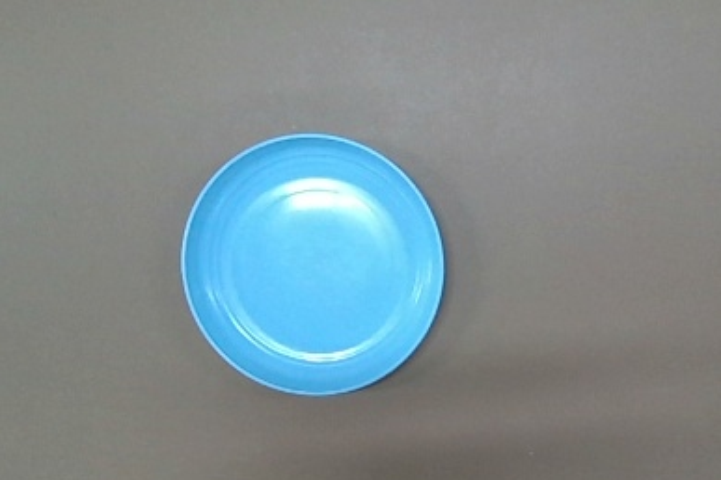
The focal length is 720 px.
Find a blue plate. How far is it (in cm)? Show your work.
Location: (313, 261)
Edge pixels: (181, 265), (444, 265)
Size in pixels = 444 - 181 = 263 px
Actual size ≈ 19.9 cm
Distance = focal length × actual size / size in pixels = 720 × 19.9 / 263 = 54.5 cm
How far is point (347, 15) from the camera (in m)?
0.542
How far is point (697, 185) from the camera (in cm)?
56.0
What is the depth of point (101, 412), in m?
0.583
